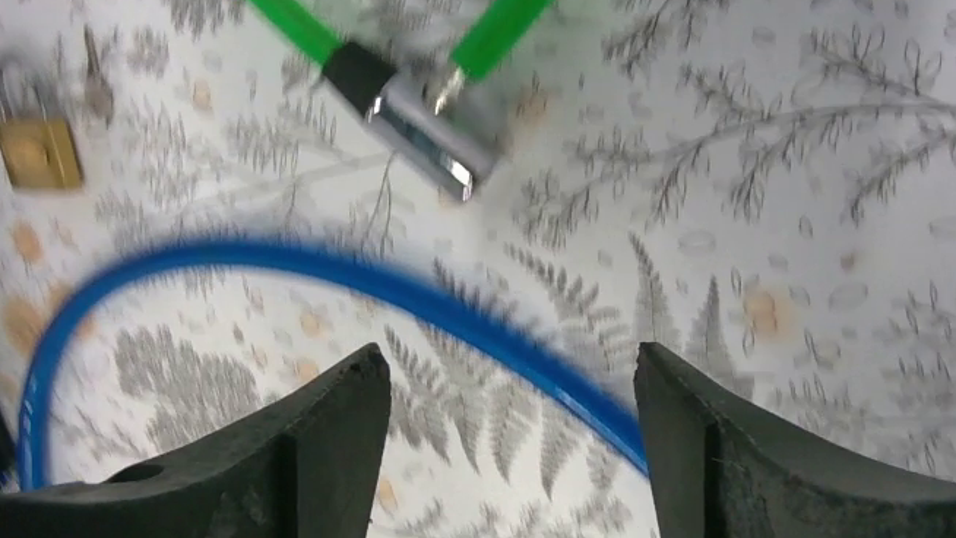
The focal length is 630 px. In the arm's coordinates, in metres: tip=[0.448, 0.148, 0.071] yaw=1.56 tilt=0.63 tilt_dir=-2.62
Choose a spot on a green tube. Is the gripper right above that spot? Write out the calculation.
Green tube: at (468, 57)
Going straight down, the gripper lands at: (585, 268)
Gap right in the picture ~ -0.030 m
Gap up in the picture ~ 0.067 m
Picture right, in the arm's axes = (cos(yaw), sin(yaw)) = (cos(1.56), sin(1.56)) = (0.011, 1.000)
Picture up, in the arm's axes = (-sin(yaw), cos(yaw)) = (-1.000, 0.011)
Move = gap right * picture right + gap up * picture up = -0.030 * (0.011, 1.000) + 0.067 * (-1.000, 0.011) = (-0.067, -0.029) m
Target = tip + move = (0.448, 0.148) + (-0.067, -0.029) = (0.381, 0.119) m
Length of the move = sqrt((-0.067)**2 + (-0.029)**2) = 0.073 m
Lined up (within 0.02 m)? 0.073 >= 0.02, so no
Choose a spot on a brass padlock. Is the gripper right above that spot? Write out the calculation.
Brass padlock: at (32, 132)
Going straight down, the gripper lands at: (585, 268)
Gap right in the picture ~ -0.235 m
Gap up in the picture ~ 0.039 m
Picture right, in the arm's axes = (cos(yaw), sin(yaw)) = (cos(1.56), sin(1.56)) = (0.011, 1.000)
Picture up, in the arm's axes = (-sin(yaw), cos(yaw)) = (-1.000, 0.011)
Move = gap right * picture right + gap up * picture up = -0.235 * (0.011, 1.000) + 0.039 * (-1.000, 0.011) = (-0.042, -0.235) m
Target = tip + move = (0.448, 0.148) + (-0.042, -0.235) = (0.406, -0.087) m
Length of the move = sqrt((-0.042)**2 + (-0.235)**2) = 0.239 m
Lined up (within 0.02 m)? 0.239 >= 0.02, so no
